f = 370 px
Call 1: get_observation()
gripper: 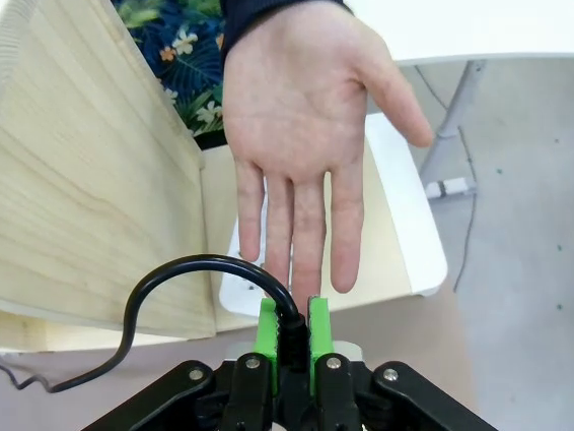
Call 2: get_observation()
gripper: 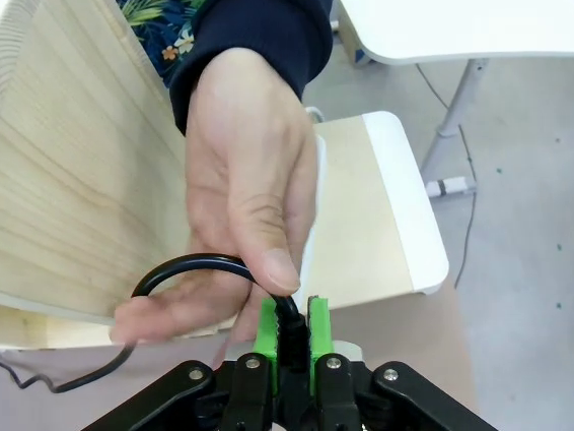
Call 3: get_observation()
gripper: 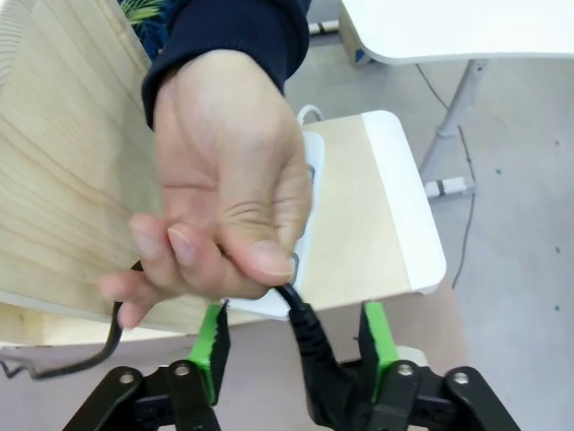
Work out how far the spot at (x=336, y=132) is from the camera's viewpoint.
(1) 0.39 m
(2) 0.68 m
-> 1
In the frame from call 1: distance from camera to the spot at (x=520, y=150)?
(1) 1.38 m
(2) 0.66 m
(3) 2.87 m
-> 1
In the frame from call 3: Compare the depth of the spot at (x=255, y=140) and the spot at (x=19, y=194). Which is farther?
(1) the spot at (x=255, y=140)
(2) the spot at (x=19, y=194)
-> 1
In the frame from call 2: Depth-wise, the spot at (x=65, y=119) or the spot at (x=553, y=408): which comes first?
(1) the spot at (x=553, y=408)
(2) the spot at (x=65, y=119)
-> 2
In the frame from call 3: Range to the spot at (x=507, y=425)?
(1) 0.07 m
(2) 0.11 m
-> 1
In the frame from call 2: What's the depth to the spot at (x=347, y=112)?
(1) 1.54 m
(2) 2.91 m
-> 1
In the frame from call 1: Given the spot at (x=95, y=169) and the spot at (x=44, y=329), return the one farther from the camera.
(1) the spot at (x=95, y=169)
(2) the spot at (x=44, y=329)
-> 2
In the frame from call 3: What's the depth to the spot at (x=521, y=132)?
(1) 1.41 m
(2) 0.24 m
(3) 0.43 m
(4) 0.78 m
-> 1
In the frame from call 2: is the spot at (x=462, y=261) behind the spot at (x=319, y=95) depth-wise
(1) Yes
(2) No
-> 2
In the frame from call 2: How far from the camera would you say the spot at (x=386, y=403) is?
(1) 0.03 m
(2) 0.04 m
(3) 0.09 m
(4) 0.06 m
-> 3
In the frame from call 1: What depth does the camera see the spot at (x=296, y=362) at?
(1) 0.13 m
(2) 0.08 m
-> 1
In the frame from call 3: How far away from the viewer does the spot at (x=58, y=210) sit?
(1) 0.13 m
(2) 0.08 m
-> 1
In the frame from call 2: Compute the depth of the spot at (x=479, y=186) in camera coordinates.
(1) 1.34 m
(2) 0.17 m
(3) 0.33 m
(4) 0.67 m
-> 1
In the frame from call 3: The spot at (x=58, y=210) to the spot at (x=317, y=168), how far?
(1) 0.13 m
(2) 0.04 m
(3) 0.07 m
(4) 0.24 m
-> 4
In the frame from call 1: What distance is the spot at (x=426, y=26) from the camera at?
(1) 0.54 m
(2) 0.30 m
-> 1
